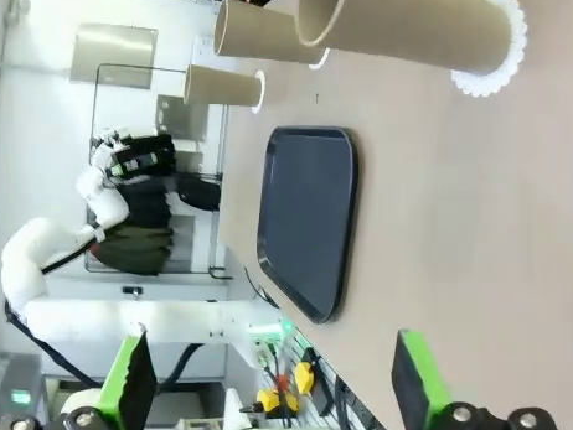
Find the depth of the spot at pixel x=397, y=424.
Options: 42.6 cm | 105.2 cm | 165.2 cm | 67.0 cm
42.6 cm
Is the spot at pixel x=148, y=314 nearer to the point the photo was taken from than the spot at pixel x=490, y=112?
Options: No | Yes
No
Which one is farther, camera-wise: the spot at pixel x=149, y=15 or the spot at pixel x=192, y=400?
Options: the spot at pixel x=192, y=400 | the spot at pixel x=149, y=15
the spot at pixel x=192, y=400
